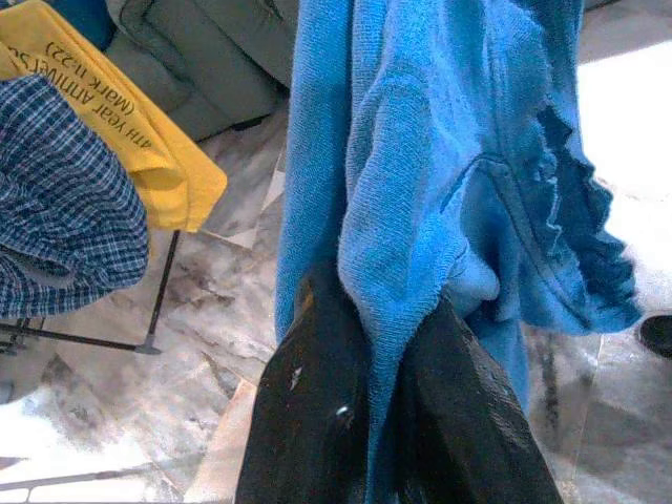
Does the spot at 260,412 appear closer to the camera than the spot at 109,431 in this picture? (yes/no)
yes
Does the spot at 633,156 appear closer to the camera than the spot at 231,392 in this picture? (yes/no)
yes
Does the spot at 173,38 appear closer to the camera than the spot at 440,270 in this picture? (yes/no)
no
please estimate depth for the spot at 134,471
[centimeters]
Looks like 104.4 cm.
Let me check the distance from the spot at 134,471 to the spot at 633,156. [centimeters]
Looks like 130.2 cm.
